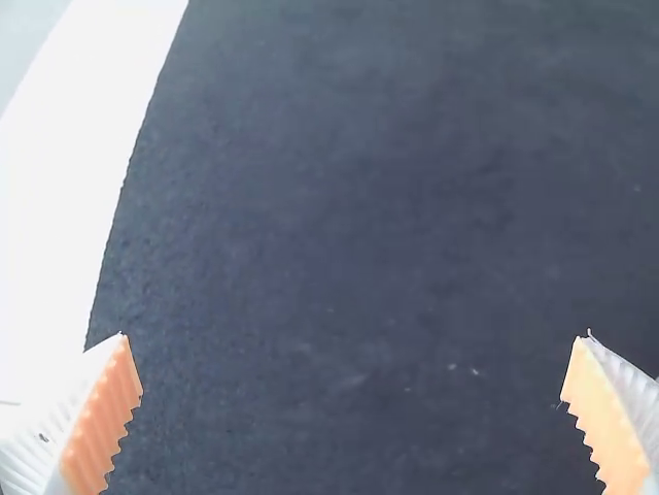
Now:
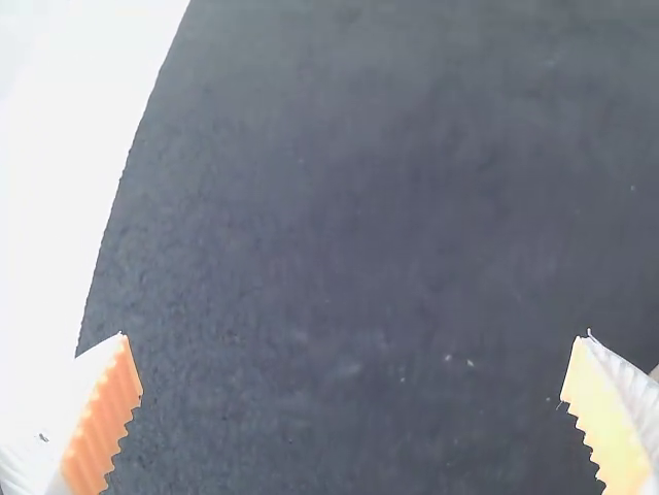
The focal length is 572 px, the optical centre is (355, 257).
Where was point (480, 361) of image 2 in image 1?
[483, 369]
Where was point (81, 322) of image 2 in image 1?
[86, 335]
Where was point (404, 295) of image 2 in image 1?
[406, 304]
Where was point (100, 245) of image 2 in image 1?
[103, 257]
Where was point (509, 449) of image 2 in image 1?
[512, 457]
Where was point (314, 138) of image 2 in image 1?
[315, 144]
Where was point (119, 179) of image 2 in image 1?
[121, 189]
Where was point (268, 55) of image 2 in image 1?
[267, 58]
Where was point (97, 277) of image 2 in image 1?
[100, 290]
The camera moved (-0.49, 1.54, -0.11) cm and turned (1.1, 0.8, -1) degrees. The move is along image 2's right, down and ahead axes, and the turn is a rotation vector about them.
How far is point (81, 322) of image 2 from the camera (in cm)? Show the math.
Same point in image 1: (86, 335)
Lens distortion: too large to triangulate
Depth by eye: about 41.5 cm
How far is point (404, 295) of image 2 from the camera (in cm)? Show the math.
Same point in image 1: (406, 304)
Lens distortion: small
With the camera's turn undone = (406, 304) rotated by (-1.1, -0.8, 1) degrees = (397, 316)
Parallax in y = 316 - 295 = 21 px
Pixels from centre = 316 - 257 = 59 px
Depth = (focal length * move down - pixels from centre * move ahead) / parallax = (572 * 1.54 - 59 * (-0.11)) / 21 = (880.88 - (-6.49)) / 21 = 887.37 / 21 = 42.3 cm
